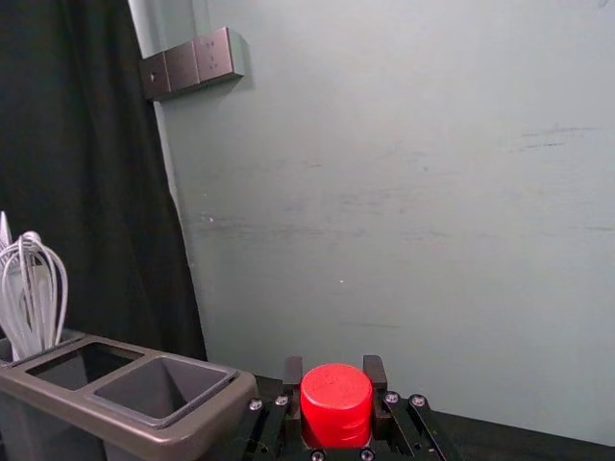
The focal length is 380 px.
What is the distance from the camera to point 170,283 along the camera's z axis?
2.957ft

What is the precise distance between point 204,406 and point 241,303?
73.3cm

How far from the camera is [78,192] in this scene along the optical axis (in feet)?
2.65

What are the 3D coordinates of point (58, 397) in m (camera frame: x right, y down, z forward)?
(-0.133, 0.089, 0.200)

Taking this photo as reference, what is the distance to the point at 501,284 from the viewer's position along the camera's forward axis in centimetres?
62.1

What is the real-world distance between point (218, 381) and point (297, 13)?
26.87 inches

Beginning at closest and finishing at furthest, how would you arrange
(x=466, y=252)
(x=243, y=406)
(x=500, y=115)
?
(x=243, y=406)
(x=500, y=115)
(x=466, y=252)

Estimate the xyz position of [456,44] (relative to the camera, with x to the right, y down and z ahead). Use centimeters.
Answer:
(23.1, -28.8, 57.9)

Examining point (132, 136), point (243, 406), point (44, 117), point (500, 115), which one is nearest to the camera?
point (243, 406)

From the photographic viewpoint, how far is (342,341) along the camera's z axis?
2.587 ft

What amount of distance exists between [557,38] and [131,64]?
813mm

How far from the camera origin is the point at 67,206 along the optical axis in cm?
79.6

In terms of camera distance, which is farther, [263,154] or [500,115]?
[263,154]

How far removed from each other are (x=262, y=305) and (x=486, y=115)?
591mm

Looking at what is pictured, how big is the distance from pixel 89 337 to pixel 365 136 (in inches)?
21.25

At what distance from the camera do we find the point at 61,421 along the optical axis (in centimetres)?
26.6

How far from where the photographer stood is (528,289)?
1.980 ft

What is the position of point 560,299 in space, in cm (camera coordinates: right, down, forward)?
(39.5, 10.6, 58.4)

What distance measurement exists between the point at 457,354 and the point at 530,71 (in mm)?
478

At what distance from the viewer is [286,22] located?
0.70m

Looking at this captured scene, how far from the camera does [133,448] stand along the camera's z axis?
16.6 centimetres

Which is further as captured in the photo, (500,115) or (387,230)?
(387,230)

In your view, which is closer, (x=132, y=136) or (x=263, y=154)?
(x=263, y=154)
